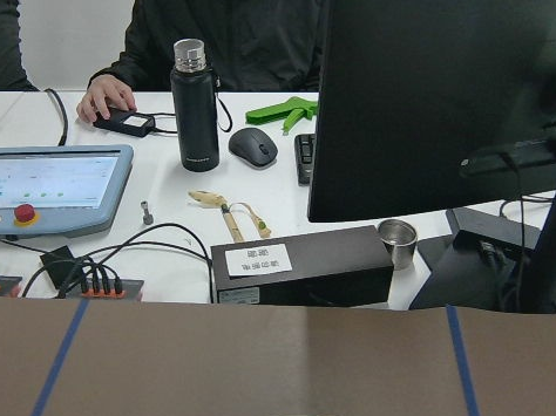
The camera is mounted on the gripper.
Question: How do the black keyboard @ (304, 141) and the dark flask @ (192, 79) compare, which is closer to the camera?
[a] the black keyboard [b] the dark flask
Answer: b

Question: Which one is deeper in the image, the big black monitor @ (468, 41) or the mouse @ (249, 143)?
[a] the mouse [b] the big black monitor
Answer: a

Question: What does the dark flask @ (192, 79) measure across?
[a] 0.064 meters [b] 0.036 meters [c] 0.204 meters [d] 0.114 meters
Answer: a

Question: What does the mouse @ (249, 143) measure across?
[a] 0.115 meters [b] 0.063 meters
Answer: b

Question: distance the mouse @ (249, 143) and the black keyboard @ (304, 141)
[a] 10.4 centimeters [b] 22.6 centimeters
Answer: a

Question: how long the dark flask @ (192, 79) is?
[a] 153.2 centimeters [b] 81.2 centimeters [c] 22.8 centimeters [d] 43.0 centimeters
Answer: c

